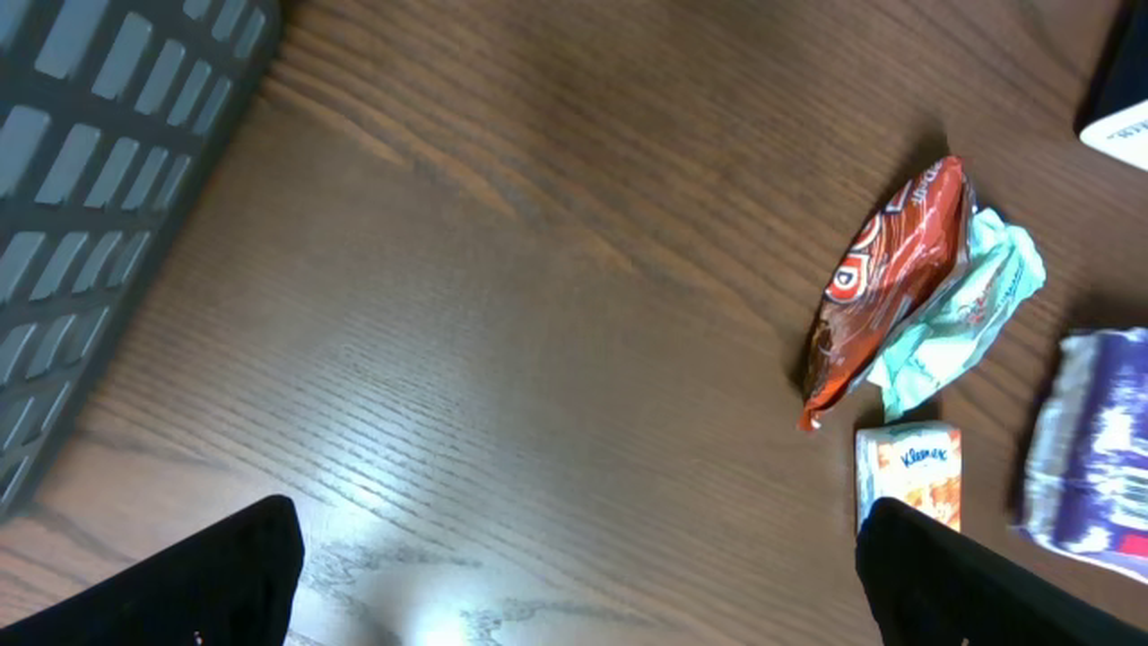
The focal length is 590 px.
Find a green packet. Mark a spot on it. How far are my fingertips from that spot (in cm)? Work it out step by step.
Where the fingertips would meet: pixel (572, 530), depth ≈ 9.5 cm
Green packet: pixel (935, 347), depth ≈ 30.2 cm
Ahead = object depth − fingertip depth = 30.2 − 9.5 = 20.7 cm
Right of the fingertips ≈ 18.7 cm
Down from the fingertips ≈ -2.2 cm
Total distance = √(ahead² + right² + down²) = √(20.7² + 18.7² + (-2.2)²) = 28.0 cm
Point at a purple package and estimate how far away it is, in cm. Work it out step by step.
Pixel: (1086, 467)
Opposite edges: (1084, 334), (1084, 560)
Size in the image = 560 − 334 = 226 px
Actual size ≈ 12.6 cm
Distance from the camera = focal length × actual size ÷ size in the image = 590 × 12.6 ÷ 226 = 32.9 cm
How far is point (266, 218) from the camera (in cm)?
29.6
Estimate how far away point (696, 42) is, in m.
0.315
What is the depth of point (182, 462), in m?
0.302
